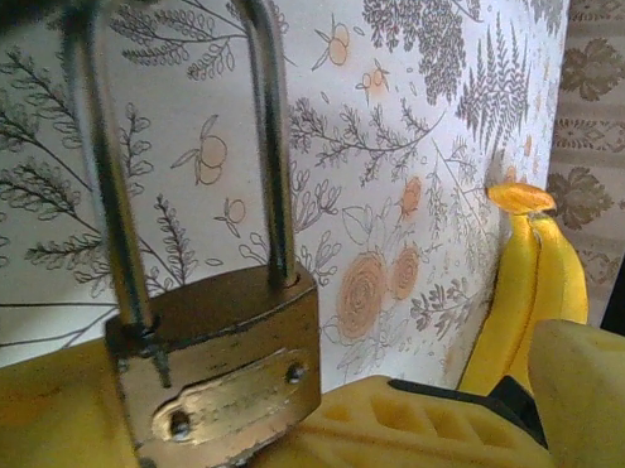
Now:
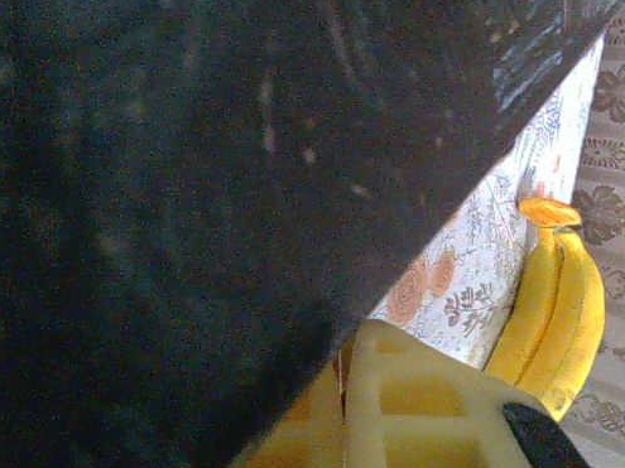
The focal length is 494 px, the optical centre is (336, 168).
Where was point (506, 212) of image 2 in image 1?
[475, 201]
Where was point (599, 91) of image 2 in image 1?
[567, 70]
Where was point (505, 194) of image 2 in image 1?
[472, 182]
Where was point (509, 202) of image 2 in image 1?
[477, 190]
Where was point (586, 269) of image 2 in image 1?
[565, 255]
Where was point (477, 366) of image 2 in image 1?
[457, 367]
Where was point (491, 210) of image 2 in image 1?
[457, 199]
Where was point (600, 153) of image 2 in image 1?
[573, 133]
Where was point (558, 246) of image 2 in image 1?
[534, 233]
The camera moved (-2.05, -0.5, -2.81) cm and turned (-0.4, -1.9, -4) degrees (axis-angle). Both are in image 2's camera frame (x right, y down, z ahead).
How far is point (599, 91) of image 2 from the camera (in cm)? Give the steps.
Match in image 1: (567, 70)
Lens distortion: small
Without the rotation = (567, 70) rotated by (0.4, 1.9, 4) degrees = (594, 82)
Disparity in y = 82 - 91 = -9 px, too small to triangulate
Depth by eye: about 56.7 cm
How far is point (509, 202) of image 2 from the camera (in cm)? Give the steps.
Match in image 1: (477, 190)
Lens distortion: small
Without the rotation = (477, 190) rotated by (0.4, 1.9, 4) degrees = (493, 197)
Disparity in x = 493 - 509 = -16 px
Pixels from centre = 493 - 336 = 157 px
Depth = (focal length * move right - pixels from centre * move ahead) / disparity = (494 * (-2.05) - 157 * (-2.81)) / (-16) = (-1012.7 - (-441.17)) / (-16) = -571.53 / (-16) = 35.7 cm
